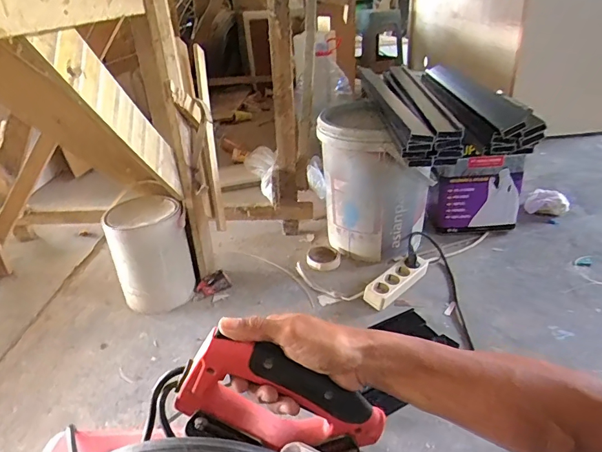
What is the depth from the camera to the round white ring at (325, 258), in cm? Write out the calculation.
Edge pixels: (306, 258), (340, 258)
Actual size across the line of sight: about 9.7 cm
Size in pixels = 340 - 306 = 34 px
Focal length: about 440 px
Distance from the camera = focal length * actual size / size in pixels = 440 * 9.7 / 34 = 125.5 cm
